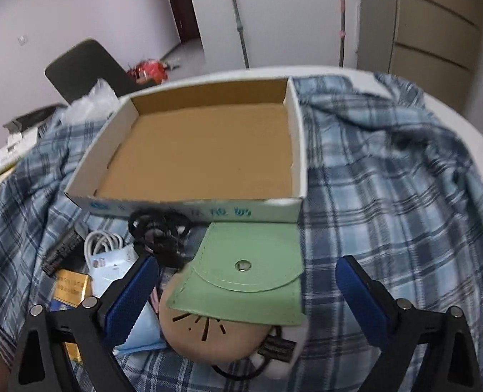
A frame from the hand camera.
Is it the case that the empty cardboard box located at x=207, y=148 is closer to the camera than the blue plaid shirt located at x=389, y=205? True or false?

False.

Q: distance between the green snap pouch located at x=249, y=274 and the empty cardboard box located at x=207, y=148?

Approx. 16.2 centimeters.

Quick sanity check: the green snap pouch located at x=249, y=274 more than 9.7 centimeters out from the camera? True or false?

True.

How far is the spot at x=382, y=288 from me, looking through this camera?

Approx. 7.1 centimeters.

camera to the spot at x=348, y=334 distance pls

Approx. 12.0 centimeters.

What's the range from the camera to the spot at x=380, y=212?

Approx. 16.0 centimeters.

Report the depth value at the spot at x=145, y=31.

Approx. 220.4 centimeters.

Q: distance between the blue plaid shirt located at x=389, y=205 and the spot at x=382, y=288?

Approx. 12.6 centimeters.

